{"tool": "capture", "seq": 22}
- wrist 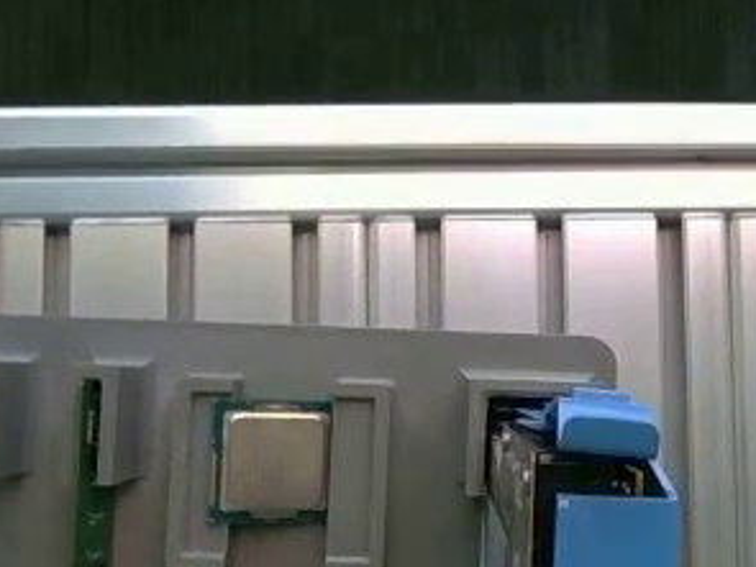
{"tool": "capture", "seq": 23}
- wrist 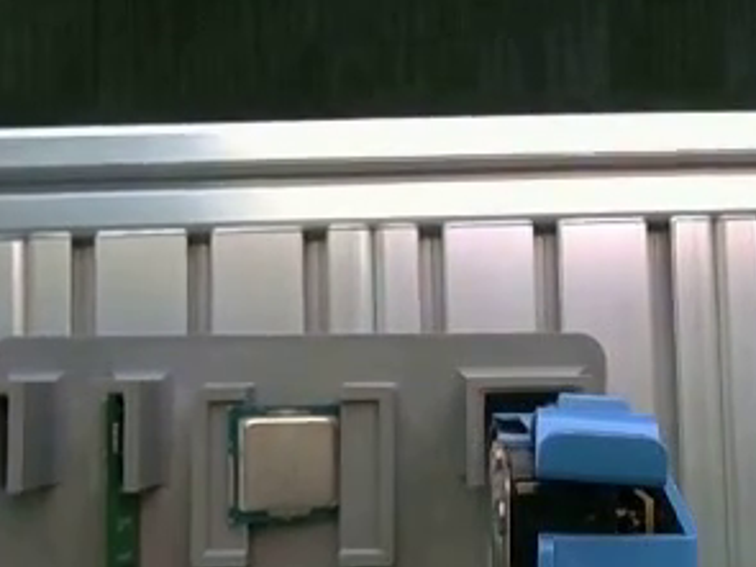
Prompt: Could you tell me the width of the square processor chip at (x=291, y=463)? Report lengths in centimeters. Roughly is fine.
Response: 3 cm

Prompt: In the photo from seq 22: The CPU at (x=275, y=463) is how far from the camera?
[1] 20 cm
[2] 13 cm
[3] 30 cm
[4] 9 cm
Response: [3]

